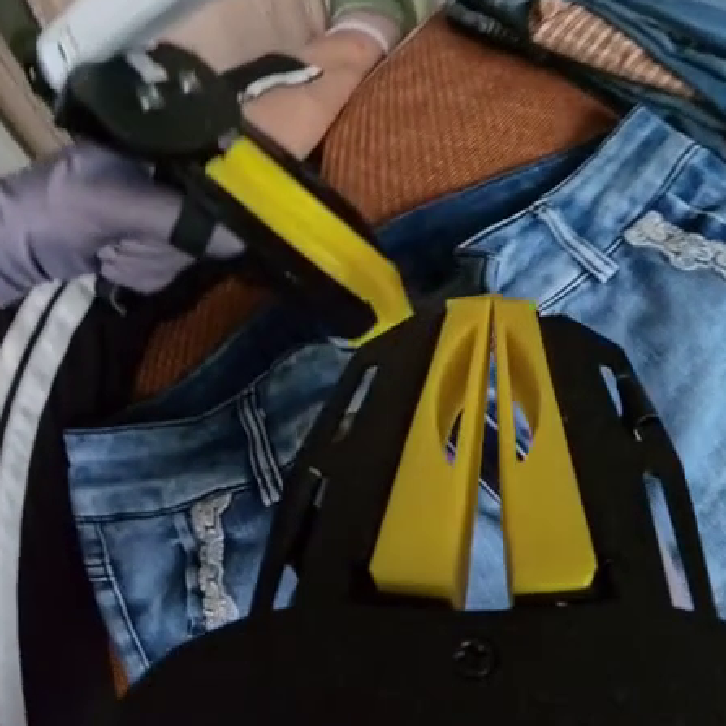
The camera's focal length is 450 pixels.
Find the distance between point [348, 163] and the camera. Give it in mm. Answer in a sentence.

From where the picture was taken, point [348, 163] is about 401 mm away.

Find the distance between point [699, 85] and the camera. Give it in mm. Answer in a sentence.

From where the picture was taken, point [699, 85] is about 242 mm away.

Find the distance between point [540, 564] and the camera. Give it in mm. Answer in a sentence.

From where the picture was taken, point [540, 564] is about 61 mm away.

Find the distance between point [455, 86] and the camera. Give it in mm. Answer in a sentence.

From where the picture was taken, point [455, 86] is about 397 mm away.

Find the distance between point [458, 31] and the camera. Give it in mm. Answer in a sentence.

From where the picture was taken, point [458, 31] is about 435 mm away.

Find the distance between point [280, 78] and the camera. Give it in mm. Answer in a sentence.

From where the picture was taken, point [280, 78] is about 402 mm away.

